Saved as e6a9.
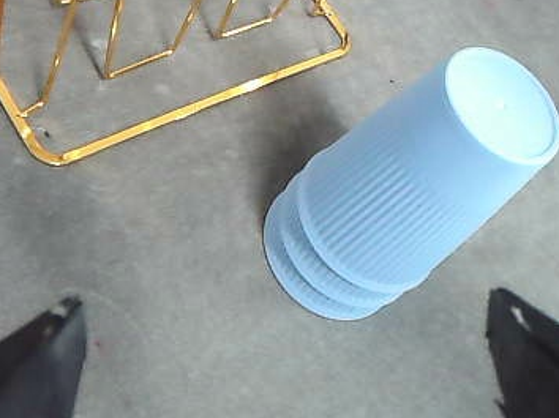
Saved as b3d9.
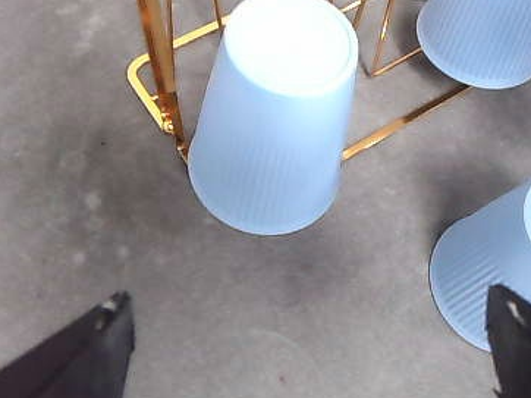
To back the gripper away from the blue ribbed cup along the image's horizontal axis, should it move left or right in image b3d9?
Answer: left
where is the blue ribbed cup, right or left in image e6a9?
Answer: right
